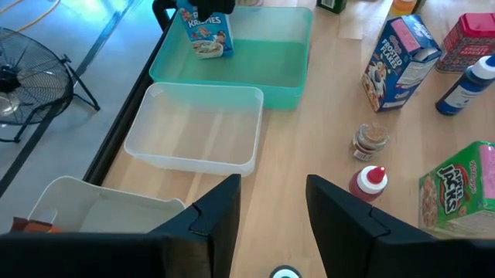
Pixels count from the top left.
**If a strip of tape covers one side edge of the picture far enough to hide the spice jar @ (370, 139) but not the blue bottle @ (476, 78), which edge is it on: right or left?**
left

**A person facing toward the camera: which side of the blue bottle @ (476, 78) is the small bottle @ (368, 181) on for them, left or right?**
right

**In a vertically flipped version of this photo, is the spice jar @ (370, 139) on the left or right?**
right

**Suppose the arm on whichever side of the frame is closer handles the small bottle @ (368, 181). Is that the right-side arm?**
yes

